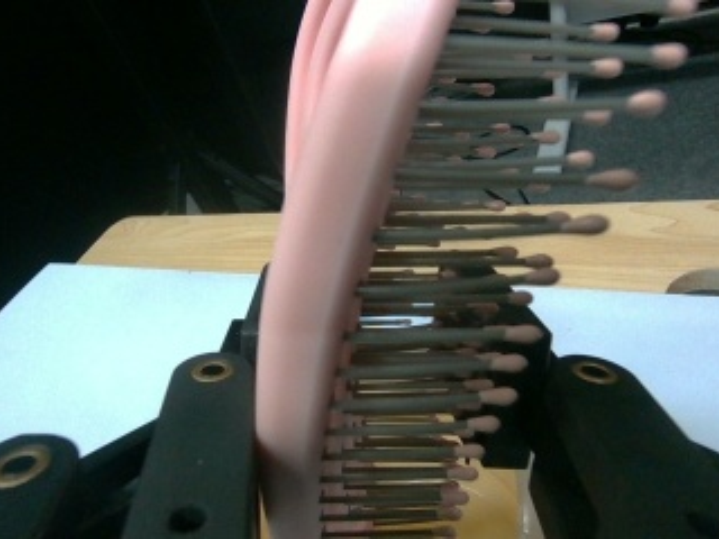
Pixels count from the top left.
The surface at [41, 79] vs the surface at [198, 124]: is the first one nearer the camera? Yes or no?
yes
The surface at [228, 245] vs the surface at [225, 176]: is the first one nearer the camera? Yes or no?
yes
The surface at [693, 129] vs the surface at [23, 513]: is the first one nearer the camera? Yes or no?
no
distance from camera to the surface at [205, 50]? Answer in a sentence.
Along the camera's viewing axis, the surface at [205, 50] is 4.4 ft out.
